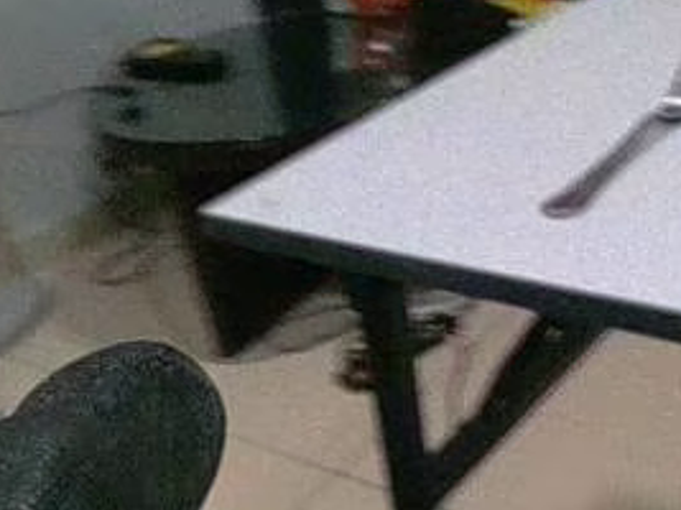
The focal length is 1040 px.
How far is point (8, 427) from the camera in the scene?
0.08 metres

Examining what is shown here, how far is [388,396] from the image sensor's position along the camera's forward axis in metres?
0.64

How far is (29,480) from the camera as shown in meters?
0.07

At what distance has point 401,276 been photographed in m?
0.49

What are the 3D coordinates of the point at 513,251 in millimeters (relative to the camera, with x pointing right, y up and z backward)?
(79, 1, -466)

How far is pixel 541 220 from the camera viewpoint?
0.49 meters

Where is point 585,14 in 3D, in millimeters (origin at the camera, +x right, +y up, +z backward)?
(184, 180, -772)

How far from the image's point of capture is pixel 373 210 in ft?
1.77

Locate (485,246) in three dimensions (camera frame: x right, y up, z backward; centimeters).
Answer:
(6.7, 0.4, -47.5)

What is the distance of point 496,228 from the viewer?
0.49m

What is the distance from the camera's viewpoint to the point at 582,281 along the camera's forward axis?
1.402 feet

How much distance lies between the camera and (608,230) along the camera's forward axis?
0.46 meters
